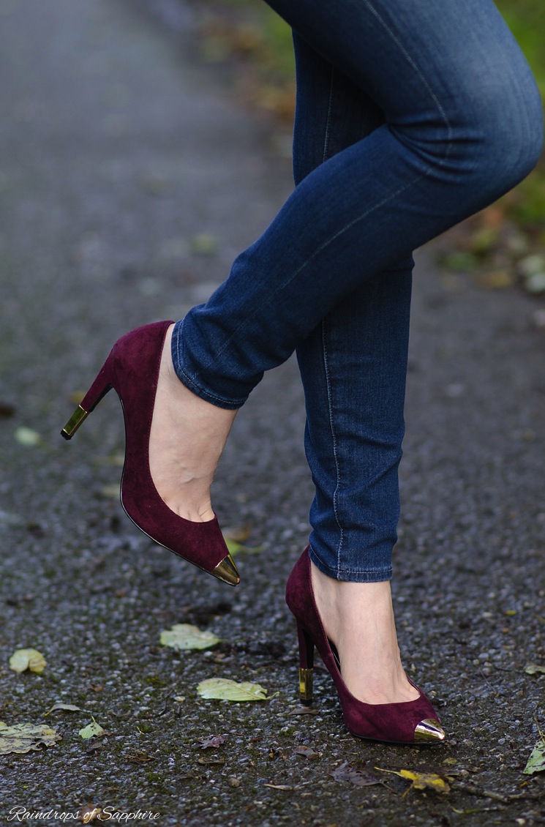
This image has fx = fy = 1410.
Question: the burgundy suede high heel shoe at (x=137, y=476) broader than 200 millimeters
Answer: No

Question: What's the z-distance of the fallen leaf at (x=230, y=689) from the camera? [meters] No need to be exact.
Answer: 1.26

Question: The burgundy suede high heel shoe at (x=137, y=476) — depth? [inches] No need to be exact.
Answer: 48

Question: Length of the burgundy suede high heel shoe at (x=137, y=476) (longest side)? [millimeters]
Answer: 229

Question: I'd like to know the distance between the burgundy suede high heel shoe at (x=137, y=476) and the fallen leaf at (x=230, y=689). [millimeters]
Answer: 218

